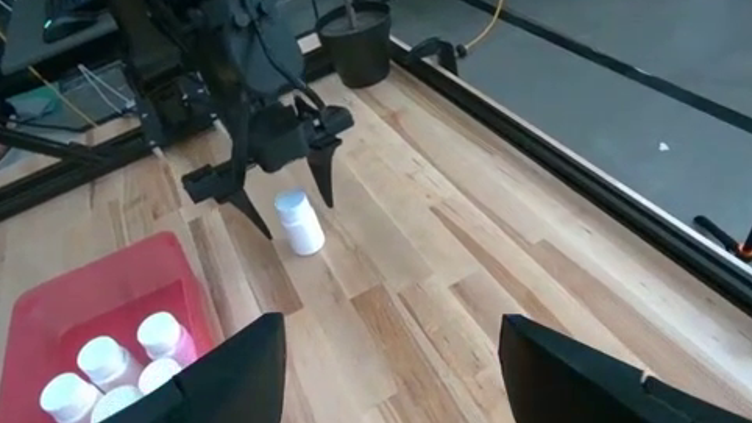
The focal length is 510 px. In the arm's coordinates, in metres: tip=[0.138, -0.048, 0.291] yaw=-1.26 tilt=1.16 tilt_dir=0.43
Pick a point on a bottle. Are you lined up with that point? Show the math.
Bottle: at (298, 223)
Where the gripper would land if lowered straight down: below the image
Gap right in the image ~ -0.140 m
Gap up in the image ~ 0.338 m
Image right, in the arm's axes = (cos(yaw), sin(yaw)) = (cos(-1.26), sin(-1.26)) = (0.306, -0.952)
Image up, in the arm's axes = (-sin(yaw), cos(yaw)) = (0.952, 0.306)
Move = gap right * image right + gap up * image up = -0.140 * (0.306, -0.952) + 0.338 * (0.952, 0.306) = (0.279, 0.237) m
Target = tip + move = (0.138, -0.048) + (0.279, 0.237) = (0.417, 0.189) m
Length of the move = sqrt(0.279**2 + 0.237**2) = 0.366 m
Lined up (within 0.02 m)? 0.366 >= 0.02, so no
